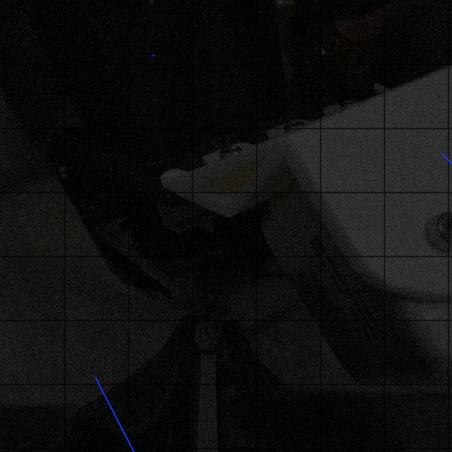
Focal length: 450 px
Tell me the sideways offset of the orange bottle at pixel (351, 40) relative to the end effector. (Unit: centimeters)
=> 7.9 right
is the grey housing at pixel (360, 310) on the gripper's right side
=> yes
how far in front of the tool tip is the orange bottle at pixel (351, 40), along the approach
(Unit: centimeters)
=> 21.3
